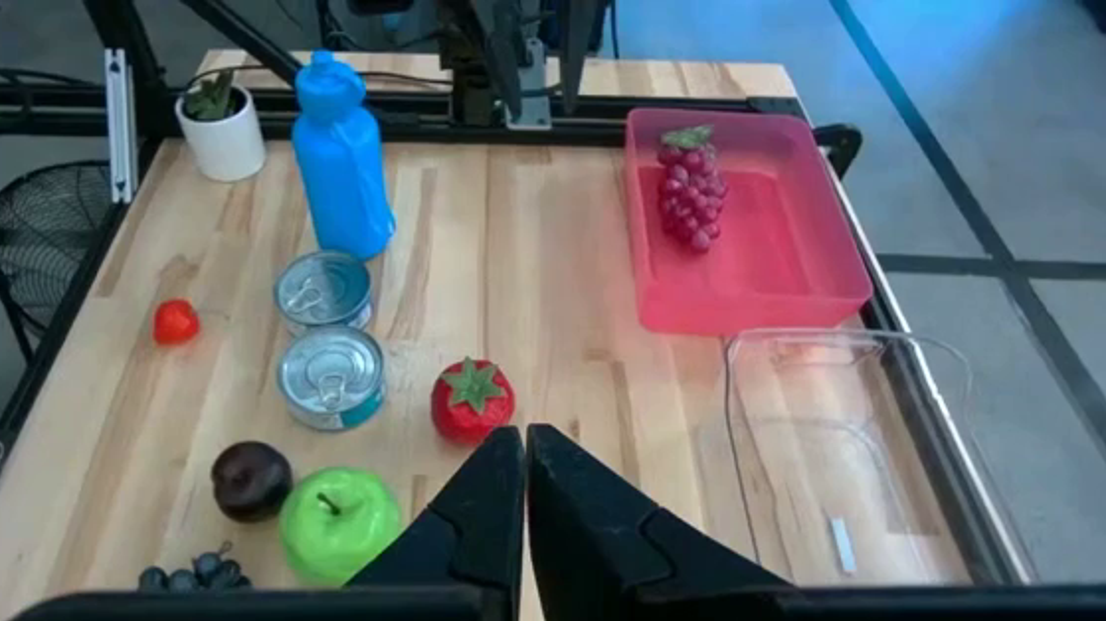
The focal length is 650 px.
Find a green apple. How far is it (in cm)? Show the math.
Pixel: (343, 517)
Edge pixels: (289, 561), (380, 482)
Size in pixels = sqrt((380 - 289)**2 + (561 - 482)**2) = 121 px
True size ~ 7.4 cm
Distance = focal length * true size / size in pixels = 650 * 7.4 / 121 = 39.8 cm
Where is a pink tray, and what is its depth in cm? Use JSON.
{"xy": [778, 275], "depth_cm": 62.2}
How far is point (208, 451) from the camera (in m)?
0.504
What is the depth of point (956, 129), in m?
2.175
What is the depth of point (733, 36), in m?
2.535
